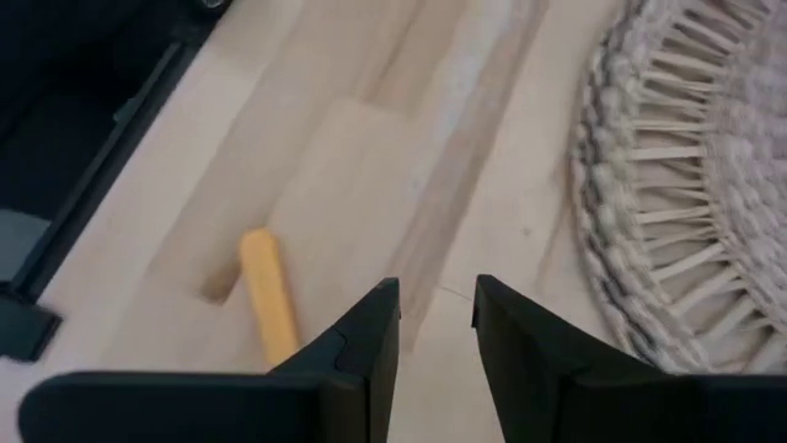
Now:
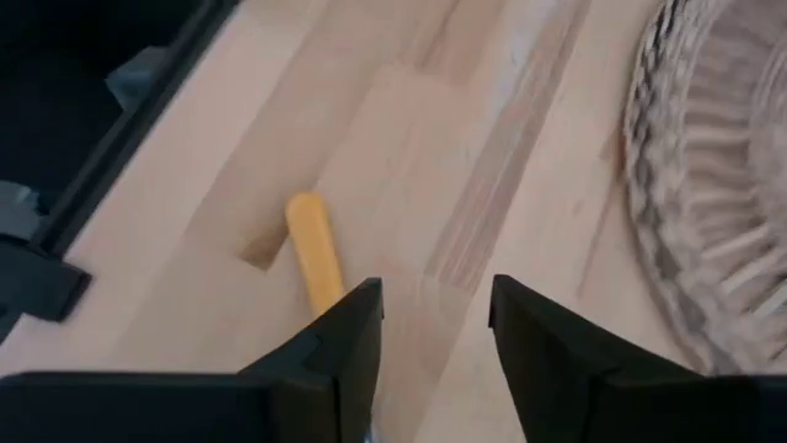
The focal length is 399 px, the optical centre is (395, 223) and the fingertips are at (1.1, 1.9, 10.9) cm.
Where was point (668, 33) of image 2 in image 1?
[616, 51]
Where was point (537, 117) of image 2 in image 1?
[485, 143]
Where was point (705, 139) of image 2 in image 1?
[656, 157]
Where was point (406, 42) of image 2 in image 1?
[357, 76]
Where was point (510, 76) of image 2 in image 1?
[459, 103]
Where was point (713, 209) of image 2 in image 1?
[665, 228]
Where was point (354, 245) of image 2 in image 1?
[305, 275]
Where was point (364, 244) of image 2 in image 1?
[315, 273]
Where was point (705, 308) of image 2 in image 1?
[657, 326]
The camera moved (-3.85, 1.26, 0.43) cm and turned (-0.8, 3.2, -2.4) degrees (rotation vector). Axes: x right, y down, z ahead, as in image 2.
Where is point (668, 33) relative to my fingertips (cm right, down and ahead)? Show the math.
Match in image 1: (616, 51)
Lens distortion: small
Corrected for the turn = (616, 51) rotated by (0.8, -3.2, 2.4) degrees = (596, 58)
Shift in x = 596 - 668 = -72 px
Pixels from centre = 596 - 395 = 201 px
Depth = (focal length * move right - pixels from centre * move ahead) / shift = (399 * (-3.85) - 201 * 0.43) / (-72) = (-1536.15 - 86.43) / (-72) = -1622.58 / (-72) = 22.5 cm
Right of the camera ≈ 15.6 cm
Down from the camera ≈ -10.9 cm
From the fingertips = (right, down, depth) - fingertips = (15.6, -10.9, 22.5) - (1.1, 1.9, 10.9) = (14.5, -12.8, 11.6) cm
Between the fingers? no
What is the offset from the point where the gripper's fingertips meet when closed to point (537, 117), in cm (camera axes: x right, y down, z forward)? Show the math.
Match in image 1: (485, 143)
Lens distortion: small
Corrected for the turn = (485, 143) rotated by (0.8, -3.2, 2.4) degrees = (465, 141)
Shift in x = 465 - 537 = -72 px
Pixels from centre = 465 - 395 = 70 px
Depth = (focal length * move right - pixels from centre * move ahead) / shift = (399 * (-3.85) - 70 * 0.43) / (-72) = (-1536.15 - 30.1) / (-72) = -1566.25 / (-72) = 21.8 cm
Right of the camera = (x - centre x) * depth / focal length = (537 - 395) * 21.8 / 399 = 7.8 cm
Down from the camera = (y - centre y) * depth / focal length = (117 - 223) * 21.8 / 399 = -5.8 cm
From the fingertips = (right, down, depth) - fingertips = (7.8, -5.8, 21.8) - (1.1, 1.9, 10.9) = (6.7, -7.7, 10.9) cm
Between the fingers? no
